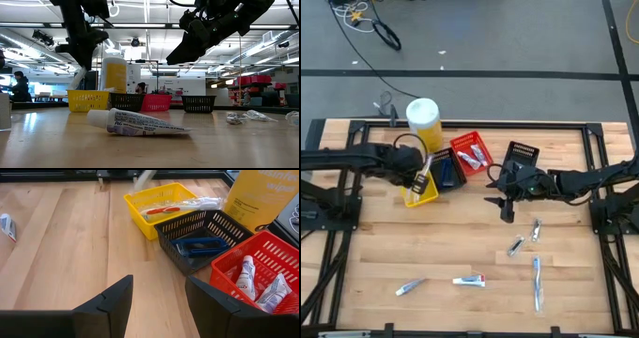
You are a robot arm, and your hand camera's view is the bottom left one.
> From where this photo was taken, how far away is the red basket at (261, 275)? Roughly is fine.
Roughly 0.28 m.
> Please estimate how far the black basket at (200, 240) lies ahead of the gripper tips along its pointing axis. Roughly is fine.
Roughly 0.21 m.
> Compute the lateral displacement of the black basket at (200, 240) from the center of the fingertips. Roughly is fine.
0.10 m to the right.
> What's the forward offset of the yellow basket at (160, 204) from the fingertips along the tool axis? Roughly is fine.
Roughly 0.26 m.
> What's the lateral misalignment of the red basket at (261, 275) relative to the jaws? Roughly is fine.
0.20 m to the right.
